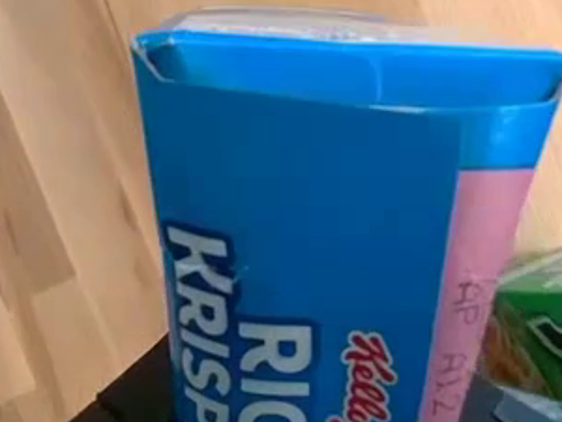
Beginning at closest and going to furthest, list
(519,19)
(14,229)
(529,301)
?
(529,301), (519,19), (14,229)

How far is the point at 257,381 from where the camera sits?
6.3 cm

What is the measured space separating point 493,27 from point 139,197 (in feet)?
0.683

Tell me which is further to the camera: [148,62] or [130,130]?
[130,130]

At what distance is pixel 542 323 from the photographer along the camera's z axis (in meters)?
0.168

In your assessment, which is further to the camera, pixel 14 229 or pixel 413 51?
pixel 14 229

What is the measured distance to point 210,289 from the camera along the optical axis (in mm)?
61

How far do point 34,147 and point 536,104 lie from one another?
33.6 cm

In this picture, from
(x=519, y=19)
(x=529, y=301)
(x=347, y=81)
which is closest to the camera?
(x=347, y=81)

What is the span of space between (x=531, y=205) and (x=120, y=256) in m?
0.220

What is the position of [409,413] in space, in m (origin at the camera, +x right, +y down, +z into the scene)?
(0.013, 0.022, 0.065)

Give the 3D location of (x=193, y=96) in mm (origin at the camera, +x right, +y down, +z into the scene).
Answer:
(-8, -10, 55)

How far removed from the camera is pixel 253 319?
62mm

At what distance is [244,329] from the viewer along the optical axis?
2.44 inches

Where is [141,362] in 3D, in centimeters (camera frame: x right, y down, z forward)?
(-2.0, 2.2, 8.4)

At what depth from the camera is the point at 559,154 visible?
0.234 m

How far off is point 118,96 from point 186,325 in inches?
12.48

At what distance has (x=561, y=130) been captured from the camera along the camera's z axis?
235 mm

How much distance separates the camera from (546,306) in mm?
164

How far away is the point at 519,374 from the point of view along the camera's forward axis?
184 millimetres

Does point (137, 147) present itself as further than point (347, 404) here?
Yes

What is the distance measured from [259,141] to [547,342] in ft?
0.459

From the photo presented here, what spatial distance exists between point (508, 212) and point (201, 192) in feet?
0.096
